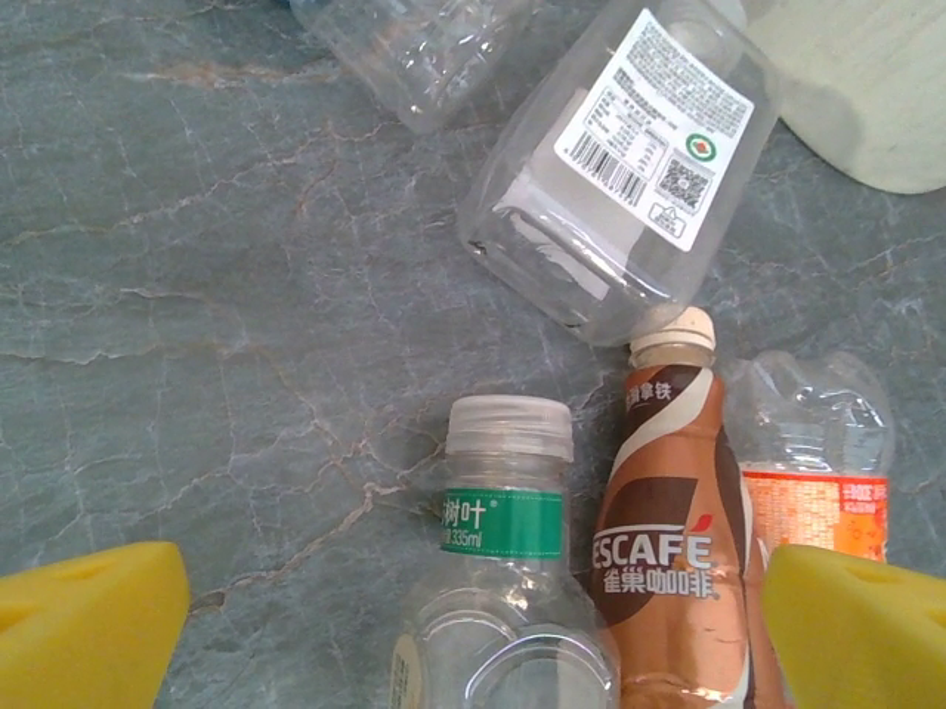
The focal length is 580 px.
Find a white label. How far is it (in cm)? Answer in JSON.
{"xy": [621, 163], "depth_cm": 20.4}
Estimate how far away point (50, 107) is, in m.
0.189
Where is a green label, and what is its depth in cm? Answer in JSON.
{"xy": [503, 525], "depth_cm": 16.4}
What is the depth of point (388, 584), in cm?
19.4
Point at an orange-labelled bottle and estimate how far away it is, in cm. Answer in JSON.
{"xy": [822, 473], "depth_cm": 20.4}
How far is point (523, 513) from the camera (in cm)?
16.5
